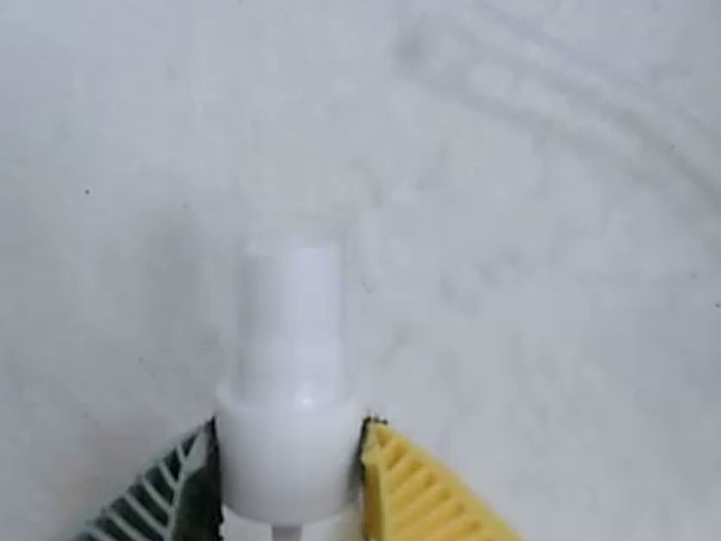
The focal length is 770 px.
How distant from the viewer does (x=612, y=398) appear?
0.17 metres

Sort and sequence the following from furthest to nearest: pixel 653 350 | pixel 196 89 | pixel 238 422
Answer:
1. pixel 196 89
2. pixel 653 350
3. pixel 238 422

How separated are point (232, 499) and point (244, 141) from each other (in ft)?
0.34

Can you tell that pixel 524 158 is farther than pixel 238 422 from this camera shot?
Yes

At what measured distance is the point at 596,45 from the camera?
0.633 feet

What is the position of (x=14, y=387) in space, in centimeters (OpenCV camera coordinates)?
(-8.4, 2.8, 18.1)

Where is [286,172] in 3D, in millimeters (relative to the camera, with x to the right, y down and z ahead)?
(-18, -24, 191)

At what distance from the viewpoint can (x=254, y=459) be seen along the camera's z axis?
117 millimetres

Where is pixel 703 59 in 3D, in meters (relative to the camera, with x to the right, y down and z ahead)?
(0.078, -0.048, 0.189)

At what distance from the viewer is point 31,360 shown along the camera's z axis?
183 mm

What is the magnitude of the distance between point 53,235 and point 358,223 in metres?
0.08

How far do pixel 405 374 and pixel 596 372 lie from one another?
40mm

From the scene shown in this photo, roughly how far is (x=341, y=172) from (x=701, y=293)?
0.276 ft

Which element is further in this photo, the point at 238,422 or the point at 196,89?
the point at 196,89

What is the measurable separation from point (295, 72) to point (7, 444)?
0.12m

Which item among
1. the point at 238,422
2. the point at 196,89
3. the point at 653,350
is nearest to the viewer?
the point at 238,422

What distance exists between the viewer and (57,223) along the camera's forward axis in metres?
0.20

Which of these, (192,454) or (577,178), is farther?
(577,178)

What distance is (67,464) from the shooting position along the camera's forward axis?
6.83 inches

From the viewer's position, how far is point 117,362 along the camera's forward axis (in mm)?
180

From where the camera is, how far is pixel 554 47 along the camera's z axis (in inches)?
7.64

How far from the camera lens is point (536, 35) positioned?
196mm

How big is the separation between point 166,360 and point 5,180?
0.07 m
